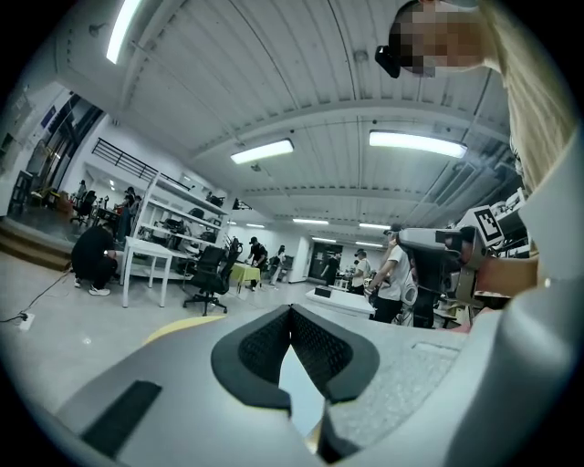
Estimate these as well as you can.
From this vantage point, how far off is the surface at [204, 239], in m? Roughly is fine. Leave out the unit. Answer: 3.0
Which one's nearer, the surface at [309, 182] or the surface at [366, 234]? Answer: surface at [309, 182]
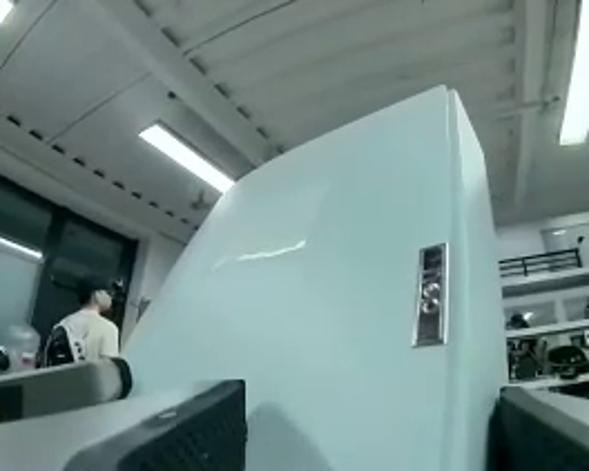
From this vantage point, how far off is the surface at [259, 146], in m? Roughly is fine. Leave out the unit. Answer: 2.7
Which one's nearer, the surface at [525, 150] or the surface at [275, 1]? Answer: surface at [275, 1]
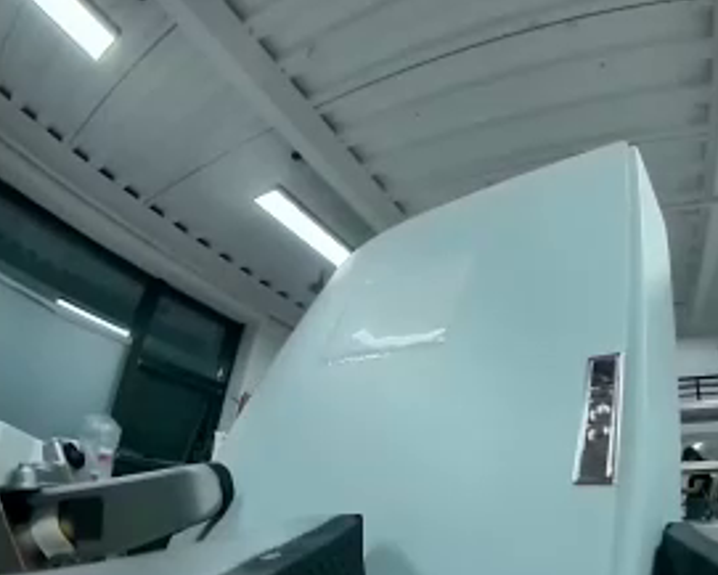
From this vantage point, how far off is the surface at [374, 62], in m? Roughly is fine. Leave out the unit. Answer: 1.9
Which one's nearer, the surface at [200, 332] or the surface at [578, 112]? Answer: surface at [578, 112]
